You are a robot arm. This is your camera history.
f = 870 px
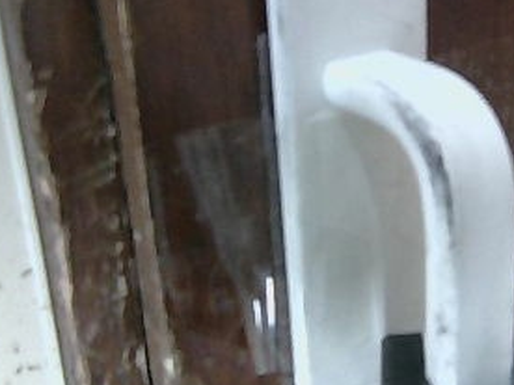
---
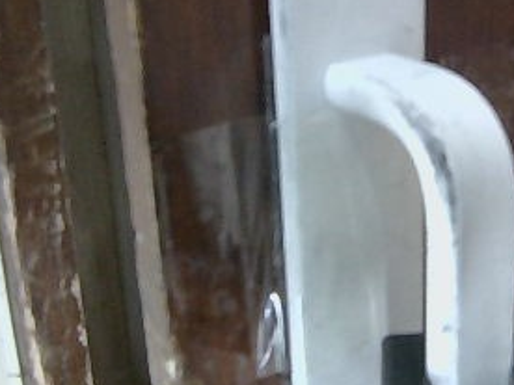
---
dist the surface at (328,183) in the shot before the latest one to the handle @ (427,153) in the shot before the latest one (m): 0.03
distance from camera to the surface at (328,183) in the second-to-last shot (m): 0.15
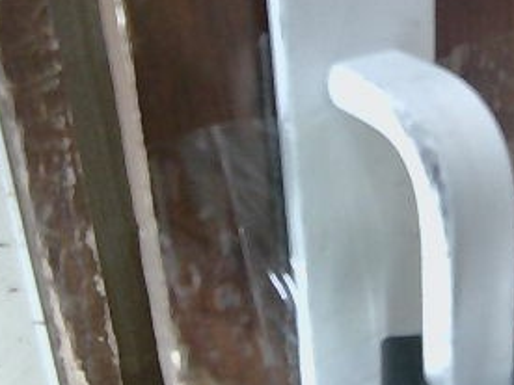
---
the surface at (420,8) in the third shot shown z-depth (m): 0.13
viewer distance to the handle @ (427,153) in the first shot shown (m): 0.12
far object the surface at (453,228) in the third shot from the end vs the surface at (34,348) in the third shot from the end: surface at (34,348) in the third shot from the end
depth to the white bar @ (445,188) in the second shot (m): 0.12
